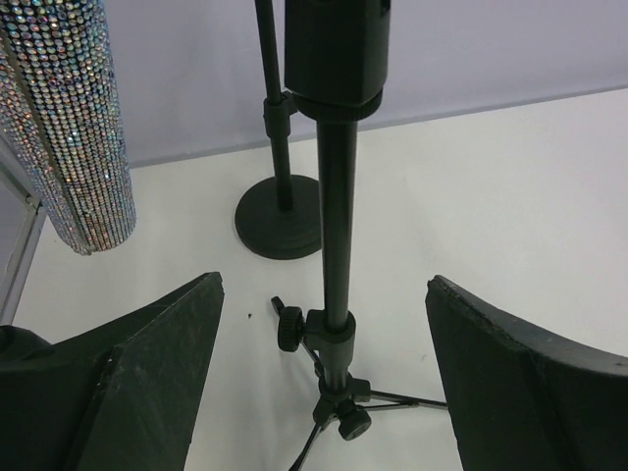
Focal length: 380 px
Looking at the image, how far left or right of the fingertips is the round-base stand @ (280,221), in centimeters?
For the round-base stand @ (280,221): 4.4 centimeters left.
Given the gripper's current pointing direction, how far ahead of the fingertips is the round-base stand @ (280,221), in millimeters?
Around 191 millimeters to go.
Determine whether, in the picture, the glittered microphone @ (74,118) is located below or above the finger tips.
In the picture, the glittered microphone @ (74,118) is above the finger tips.
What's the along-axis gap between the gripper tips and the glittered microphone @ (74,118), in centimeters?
2.8 centimeters along the approach axis.
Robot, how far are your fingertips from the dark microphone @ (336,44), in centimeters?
The gap is 9.6 centimeters.
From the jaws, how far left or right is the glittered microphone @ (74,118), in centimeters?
Probably 8.2 centimeters left.
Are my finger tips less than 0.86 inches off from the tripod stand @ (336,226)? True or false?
false
